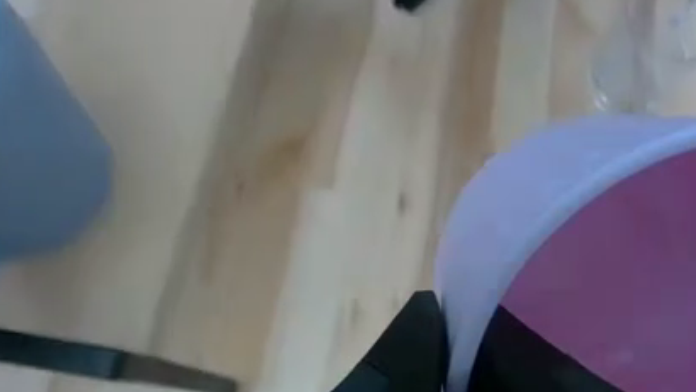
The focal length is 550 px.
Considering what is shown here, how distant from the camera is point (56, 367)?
7.77 inches

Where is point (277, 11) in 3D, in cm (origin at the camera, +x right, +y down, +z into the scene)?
(-5.8, -15.5, 47.4)

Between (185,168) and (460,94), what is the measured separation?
25.6cm

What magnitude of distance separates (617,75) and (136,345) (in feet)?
1.353

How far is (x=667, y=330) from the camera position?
13.4 cm

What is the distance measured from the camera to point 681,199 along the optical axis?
124mm

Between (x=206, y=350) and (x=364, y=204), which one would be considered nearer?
(x=206, y=350)

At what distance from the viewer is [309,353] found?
1.216 feet

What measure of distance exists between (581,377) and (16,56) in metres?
0.181

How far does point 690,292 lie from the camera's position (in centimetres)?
13.1

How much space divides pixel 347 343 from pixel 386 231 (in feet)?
0.278

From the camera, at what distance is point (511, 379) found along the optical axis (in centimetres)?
6.7

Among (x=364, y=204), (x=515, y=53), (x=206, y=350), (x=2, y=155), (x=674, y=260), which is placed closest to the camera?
(x=674, y=260)

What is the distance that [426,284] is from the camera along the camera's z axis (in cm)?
38.6

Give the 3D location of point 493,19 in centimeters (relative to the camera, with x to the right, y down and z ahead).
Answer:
(12.5, -15.1, 46.7)

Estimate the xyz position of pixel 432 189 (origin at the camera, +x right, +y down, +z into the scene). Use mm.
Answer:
(64, -5, 412)

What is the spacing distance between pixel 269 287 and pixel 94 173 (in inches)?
6.93

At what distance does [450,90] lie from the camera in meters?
0.443

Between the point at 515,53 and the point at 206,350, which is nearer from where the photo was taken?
the point at 206,350

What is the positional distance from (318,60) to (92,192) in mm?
257

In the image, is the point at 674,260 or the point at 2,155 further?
the point at 2,155

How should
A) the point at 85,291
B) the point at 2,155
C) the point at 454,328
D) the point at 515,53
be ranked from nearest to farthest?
the point at 454,328 → the point at 2,155 → the point at 85,291 → the point at 515,53

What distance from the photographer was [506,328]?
0.274ft
